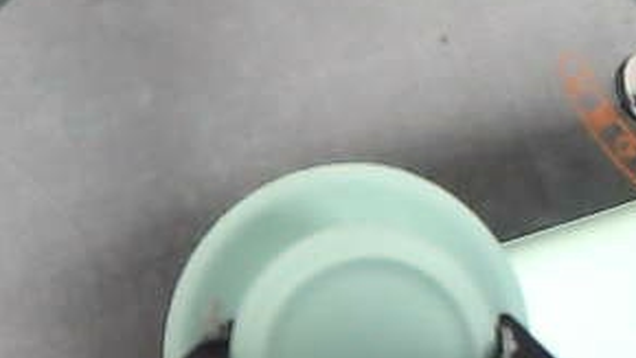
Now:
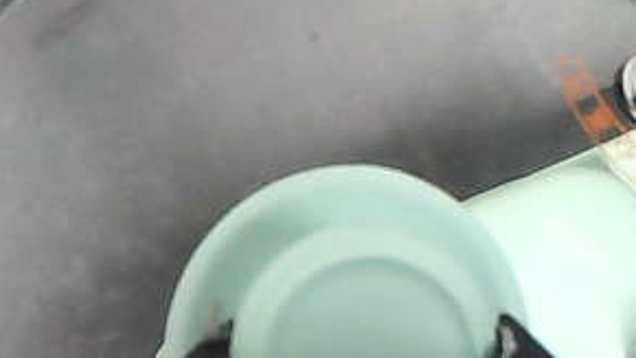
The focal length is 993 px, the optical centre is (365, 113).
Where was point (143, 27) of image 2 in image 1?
[282, 16]
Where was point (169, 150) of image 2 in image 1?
[300, 138]
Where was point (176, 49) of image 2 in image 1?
[313, 40]
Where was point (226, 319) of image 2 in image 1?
on the gripper
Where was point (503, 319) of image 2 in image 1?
on the gripper
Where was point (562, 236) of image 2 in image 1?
out of view
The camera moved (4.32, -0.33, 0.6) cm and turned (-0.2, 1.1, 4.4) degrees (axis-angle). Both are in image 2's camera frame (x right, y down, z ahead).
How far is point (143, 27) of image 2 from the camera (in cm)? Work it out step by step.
Match in image 1: (282, 16)
Lens distortion: small
Corrected for the turn = (282, 16) rotated by (0.2, -1.1, -4.4) degrees = (255, 20)
Parallax in x = 255 - 143 = 112 px
Pixels from centre = 255 - 365 = -110 px
Depth = (focal length * move right - pixels from centre * move ahead) / parallax = (993 * 4.32 - (-110) * 0.6) / 112 = (4289.76 - (-66)) / 112 = 4355.76 / 112 = 38.9 cm
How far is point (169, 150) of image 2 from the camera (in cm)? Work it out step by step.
Match in image 1: (300, 138)
Lens distortion: small
Corrected for the turn = (300, 138) rotated by (0.2, -1.1, -4.4) degrees = (283, 140)
Parallax in x = 283 - 169 = 114 px
Pixels from centre = 283 - 365 = -82 px
Depth = (focal length * move right - pixels from centre * move ahead) / parallax = (993 * 4.32 - (-82) * 0.6) / 114 = (4289.76 - (-49.2)) / 114 = 4338.96 / 114 = 38.1 cm
